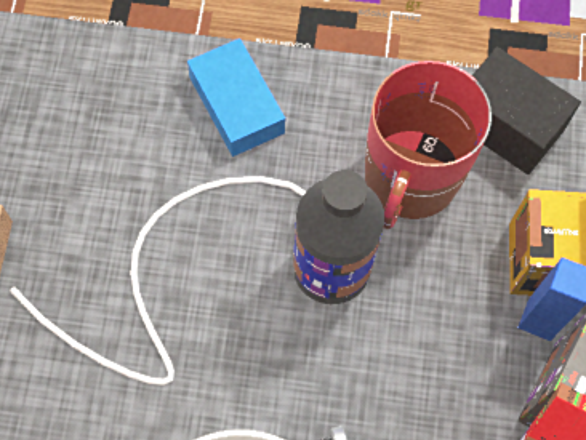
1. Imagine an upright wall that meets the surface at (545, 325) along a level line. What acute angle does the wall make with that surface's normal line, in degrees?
90
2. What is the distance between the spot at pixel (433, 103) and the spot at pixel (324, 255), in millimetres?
187
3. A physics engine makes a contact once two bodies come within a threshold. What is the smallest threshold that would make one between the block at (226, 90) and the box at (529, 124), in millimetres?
141
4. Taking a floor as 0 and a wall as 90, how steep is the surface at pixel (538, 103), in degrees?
0
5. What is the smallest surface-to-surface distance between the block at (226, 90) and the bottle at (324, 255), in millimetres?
96
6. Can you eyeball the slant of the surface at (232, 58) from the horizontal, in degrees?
0
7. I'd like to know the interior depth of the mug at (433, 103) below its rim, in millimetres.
101
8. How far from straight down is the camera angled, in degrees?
23
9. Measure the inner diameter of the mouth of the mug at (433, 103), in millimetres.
85
